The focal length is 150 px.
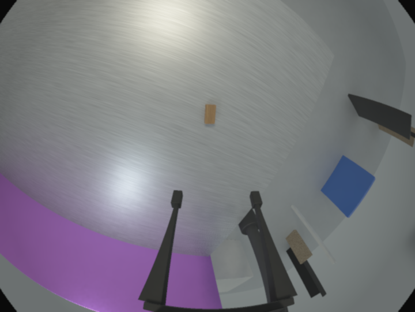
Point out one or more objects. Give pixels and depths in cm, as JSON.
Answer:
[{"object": "block", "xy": [209, 114], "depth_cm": 35.0}]

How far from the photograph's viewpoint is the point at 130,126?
0.34m

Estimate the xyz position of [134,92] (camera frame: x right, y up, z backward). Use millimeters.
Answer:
(-170, 149, -308)

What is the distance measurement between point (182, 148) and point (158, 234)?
1.228 ft

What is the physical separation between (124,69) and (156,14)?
152 millimetres

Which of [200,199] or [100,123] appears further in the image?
[200,199]

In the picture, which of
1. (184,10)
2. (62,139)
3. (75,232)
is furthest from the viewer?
(75,232)

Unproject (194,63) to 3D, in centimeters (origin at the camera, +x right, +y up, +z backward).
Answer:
(-3.0, 20.9, -30.4)

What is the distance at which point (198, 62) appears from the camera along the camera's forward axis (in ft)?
1.00

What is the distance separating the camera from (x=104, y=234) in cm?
49.6

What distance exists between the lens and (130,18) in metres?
0.22

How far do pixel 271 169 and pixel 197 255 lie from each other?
0.55 m

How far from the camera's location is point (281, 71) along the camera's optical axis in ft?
1.11

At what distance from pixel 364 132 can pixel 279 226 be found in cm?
197.0

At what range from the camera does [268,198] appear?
59.13 inches

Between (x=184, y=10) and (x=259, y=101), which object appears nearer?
(x=184, y=10)

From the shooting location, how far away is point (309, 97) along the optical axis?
0.38 m

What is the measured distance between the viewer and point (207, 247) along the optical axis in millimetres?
623
